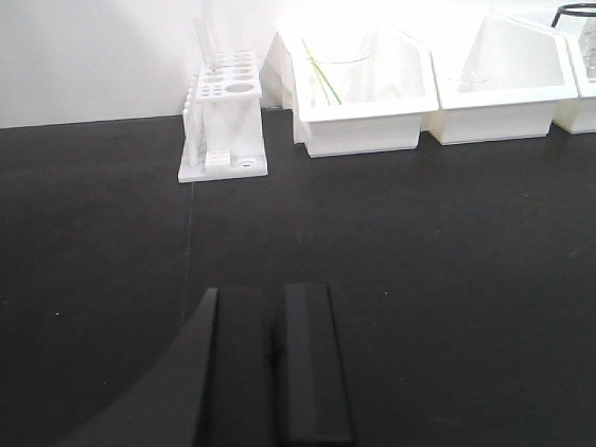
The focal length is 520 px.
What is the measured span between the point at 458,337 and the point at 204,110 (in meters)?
0.35

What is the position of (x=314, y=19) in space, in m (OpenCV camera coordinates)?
(0.024, -0.294, 0.744)

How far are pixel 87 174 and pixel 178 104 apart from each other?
225mm

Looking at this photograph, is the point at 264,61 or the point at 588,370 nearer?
the point at 588,370

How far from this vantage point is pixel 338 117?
0.58m

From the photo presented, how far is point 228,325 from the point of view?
10.0cm

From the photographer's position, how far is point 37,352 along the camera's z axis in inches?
13.97

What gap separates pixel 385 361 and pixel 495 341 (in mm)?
75

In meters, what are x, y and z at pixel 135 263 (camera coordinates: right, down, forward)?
(-0.139, 0.034, 0.444)

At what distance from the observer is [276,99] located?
794 mm

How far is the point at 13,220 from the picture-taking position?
0.52m

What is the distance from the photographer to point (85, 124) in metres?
0.76

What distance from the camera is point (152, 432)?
0.224 feet

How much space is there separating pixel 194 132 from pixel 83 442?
54.1cm

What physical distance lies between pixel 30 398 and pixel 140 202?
0.25 m

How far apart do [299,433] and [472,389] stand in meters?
0.27

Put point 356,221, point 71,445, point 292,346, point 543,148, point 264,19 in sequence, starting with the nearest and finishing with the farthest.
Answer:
point 71,445 → point 292,346 → point 356,221 → point 543,148 → point 264,19

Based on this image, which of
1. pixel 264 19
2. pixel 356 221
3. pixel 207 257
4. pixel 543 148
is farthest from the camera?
pixel 264 19

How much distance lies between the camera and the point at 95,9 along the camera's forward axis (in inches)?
27.37

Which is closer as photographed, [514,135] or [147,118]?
[514,135]

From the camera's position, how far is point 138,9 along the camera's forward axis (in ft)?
2.31

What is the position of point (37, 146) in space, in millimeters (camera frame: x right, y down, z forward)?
(-351, -103, 688)

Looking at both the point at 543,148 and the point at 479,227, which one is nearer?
the point at 479,227
